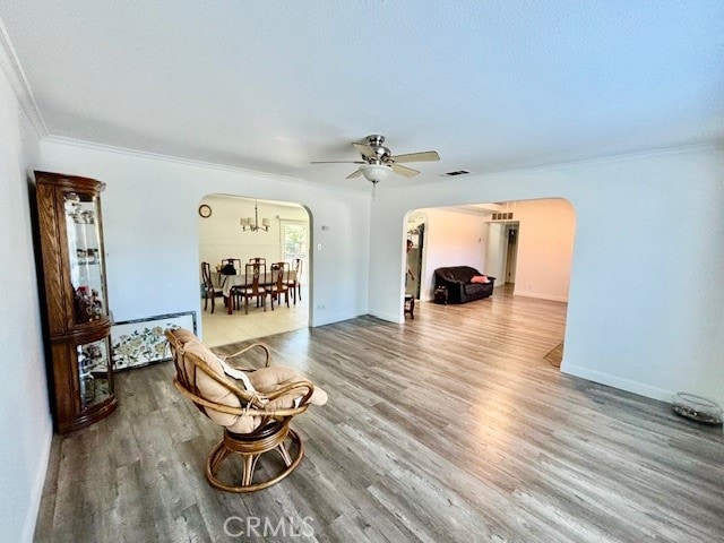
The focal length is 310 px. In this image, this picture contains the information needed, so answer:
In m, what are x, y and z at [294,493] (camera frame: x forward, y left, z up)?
(1.88, 0.41, -1.36)

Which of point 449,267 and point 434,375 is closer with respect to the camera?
point 434,375

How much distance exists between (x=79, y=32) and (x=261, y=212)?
7.94m

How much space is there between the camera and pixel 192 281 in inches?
158

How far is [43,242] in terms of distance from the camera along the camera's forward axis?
2293 millimetres

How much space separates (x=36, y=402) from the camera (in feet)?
6.71

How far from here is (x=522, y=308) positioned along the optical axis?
7.39 metres

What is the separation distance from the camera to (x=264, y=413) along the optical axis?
5.96 ft

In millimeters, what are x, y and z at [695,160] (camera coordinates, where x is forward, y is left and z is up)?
(2873, -3115, 1042)

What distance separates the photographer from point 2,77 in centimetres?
168

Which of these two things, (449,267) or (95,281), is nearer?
(95,281)

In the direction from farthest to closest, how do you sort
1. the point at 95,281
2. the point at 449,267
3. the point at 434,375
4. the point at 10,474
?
the point at 449,267, the point at 434,375, the point at 95,281, the point at 10,474

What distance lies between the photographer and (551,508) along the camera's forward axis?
1808 mm

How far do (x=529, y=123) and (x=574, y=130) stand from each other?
45 cm

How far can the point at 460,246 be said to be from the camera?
9.12 meters

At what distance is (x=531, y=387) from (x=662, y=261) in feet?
5.93

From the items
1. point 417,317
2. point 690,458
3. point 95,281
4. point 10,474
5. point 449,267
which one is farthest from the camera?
point 449,267

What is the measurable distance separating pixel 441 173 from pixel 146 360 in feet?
14.9

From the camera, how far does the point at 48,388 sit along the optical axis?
2.46 metres

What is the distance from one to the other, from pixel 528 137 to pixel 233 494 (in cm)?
358

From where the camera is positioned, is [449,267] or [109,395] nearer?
[109,395]

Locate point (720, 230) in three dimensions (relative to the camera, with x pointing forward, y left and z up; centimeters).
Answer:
(279, -325, 37)

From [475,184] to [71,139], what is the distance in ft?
15.7
